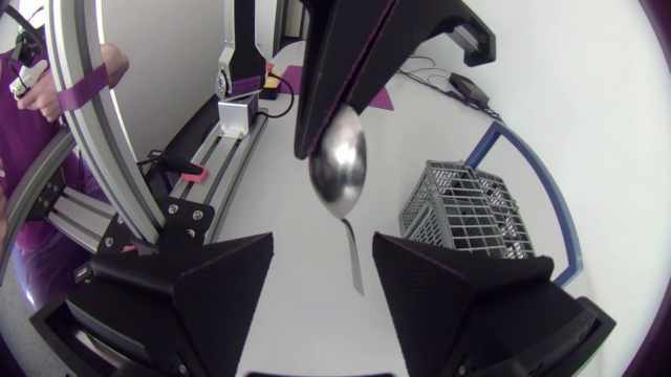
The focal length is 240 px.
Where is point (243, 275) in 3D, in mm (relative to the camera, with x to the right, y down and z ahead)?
(-30, 36, 77)

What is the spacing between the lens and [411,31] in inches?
2.55

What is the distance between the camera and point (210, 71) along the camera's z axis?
5.929ft

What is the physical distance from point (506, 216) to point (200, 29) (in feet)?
6.920

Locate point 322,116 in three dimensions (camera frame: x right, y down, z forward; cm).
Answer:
(-0.1, -1.7, 6.8)

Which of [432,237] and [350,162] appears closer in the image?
[350,162]

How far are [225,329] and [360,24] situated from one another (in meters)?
0.104

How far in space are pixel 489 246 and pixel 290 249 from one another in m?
0.248

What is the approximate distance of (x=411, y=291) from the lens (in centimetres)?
7.4

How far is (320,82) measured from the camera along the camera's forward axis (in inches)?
2.54

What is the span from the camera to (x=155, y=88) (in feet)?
3.988

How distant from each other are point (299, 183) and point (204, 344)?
1.166 feet

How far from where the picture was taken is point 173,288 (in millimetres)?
39

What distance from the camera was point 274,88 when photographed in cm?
57.3

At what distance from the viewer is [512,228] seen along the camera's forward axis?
0.766ft

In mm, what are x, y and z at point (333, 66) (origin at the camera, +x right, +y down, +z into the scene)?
(2, -32, 64)

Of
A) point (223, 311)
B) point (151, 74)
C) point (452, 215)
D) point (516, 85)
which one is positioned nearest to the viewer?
point (223, 311)

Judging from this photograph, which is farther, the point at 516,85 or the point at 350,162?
the point at 516,85

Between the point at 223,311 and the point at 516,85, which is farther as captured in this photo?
the point at 516,85

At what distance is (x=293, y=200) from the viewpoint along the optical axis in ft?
1.226

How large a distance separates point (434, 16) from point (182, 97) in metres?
1.965

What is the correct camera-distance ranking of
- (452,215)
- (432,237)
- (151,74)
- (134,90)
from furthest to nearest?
(151,74), (134,90), (432,237), (452,215)

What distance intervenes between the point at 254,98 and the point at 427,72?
1014 mm
